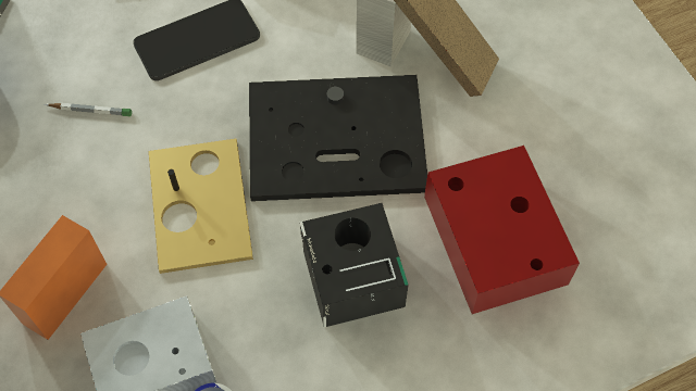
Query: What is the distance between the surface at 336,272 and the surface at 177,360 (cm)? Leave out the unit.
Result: 19.3
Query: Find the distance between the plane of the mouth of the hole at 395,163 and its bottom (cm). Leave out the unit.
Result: 1.0
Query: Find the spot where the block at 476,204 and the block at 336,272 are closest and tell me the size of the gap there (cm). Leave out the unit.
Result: 6.4
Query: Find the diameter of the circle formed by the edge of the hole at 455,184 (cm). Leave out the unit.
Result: 1.8
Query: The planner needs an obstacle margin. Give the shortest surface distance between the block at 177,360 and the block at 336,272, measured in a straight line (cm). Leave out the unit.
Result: 13.2
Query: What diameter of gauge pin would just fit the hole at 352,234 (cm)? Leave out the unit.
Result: 4.1
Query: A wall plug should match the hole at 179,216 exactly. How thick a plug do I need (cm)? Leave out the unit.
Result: 4.2
